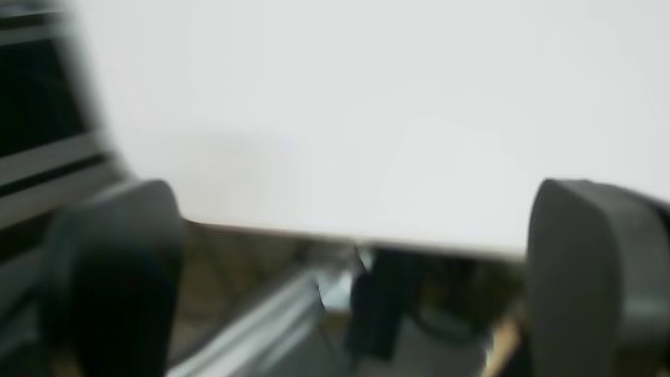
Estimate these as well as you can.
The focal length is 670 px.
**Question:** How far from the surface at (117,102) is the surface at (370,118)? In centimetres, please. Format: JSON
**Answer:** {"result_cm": 12.8}

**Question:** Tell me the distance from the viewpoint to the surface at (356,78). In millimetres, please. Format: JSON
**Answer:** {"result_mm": 238}

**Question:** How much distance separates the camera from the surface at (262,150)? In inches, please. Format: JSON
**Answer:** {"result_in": 10.7}

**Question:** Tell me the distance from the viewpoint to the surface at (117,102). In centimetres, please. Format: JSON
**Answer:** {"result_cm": 30.8}

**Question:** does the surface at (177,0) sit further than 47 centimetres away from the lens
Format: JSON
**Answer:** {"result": false}

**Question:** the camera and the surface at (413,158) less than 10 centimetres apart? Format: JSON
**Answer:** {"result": false}

